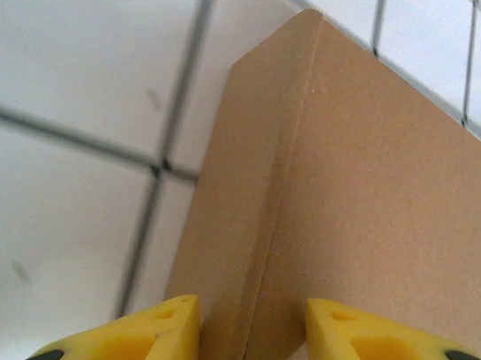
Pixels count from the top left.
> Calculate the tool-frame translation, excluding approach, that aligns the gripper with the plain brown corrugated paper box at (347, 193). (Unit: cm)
Right 2.9 centimetres; up 2.3 centimetres.
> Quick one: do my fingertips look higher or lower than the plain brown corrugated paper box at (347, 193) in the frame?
Lower.
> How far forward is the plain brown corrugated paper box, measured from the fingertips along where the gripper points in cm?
2.7 centimetres.
